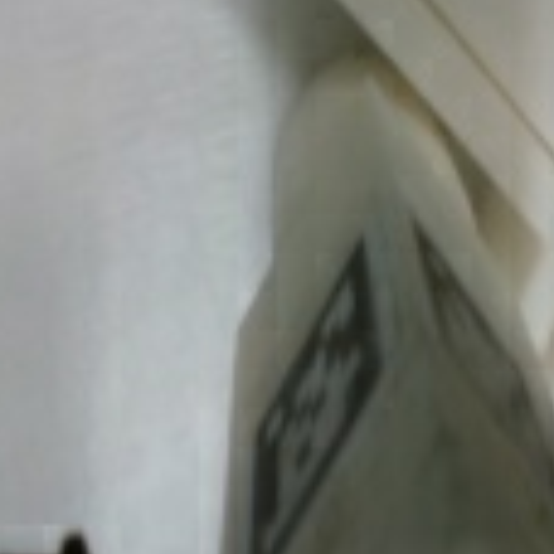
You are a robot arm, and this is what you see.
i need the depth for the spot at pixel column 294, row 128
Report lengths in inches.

5.0 inches.

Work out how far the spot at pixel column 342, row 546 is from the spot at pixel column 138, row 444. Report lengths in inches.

3.6 inches.

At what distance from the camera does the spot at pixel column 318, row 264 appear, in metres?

0.081 metres.

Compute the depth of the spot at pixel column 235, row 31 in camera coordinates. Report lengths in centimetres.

13.1 centimetres.

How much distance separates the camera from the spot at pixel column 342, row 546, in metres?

0.063 metres.

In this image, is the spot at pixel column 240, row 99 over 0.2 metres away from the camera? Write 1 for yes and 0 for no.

0

